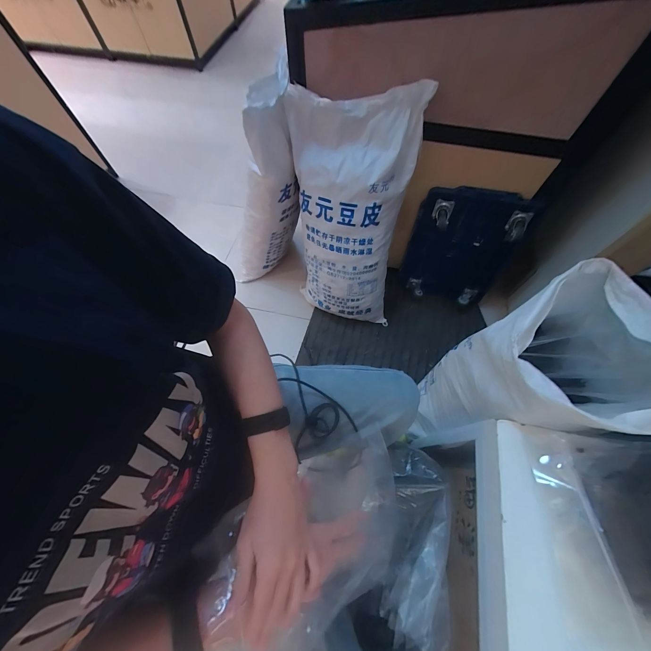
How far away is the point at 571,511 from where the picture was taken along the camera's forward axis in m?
0.378

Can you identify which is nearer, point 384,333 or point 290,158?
point 290,158

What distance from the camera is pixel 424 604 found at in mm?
417

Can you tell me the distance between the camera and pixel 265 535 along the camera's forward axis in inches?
11.69

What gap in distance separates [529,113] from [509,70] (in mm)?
134

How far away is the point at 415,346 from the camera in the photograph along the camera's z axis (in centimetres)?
112.1

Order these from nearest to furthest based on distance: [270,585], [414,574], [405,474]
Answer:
[270,585]
[414,574]
[405,474]

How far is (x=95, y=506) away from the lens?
183mm

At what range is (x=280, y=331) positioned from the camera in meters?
1.231

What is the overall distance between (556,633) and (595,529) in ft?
0.448

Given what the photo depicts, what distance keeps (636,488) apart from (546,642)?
22.8 cm

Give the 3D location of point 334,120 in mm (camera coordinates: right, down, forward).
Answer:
(23, -550, 737)

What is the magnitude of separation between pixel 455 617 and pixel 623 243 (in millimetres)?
962

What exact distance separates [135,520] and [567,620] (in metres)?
0.522

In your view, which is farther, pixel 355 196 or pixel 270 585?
pixel 355 196

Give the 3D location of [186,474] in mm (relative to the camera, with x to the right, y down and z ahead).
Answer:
(-129, 138, 255)

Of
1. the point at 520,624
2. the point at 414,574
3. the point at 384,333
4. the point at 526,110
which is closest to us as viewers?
the point at 520,624

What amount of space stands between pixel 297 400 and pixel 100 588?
339 mm

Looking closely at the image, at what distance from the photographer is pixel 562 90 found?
0.689 m

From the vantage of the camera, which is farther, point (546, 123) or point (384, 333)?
point (384, 333)

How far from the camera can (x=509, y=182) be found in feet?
2.737

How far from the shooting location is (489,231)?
90.1cm

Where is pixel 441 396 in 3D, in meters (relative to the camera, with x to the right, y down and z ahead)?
(0.305, 0.187, 0.725)
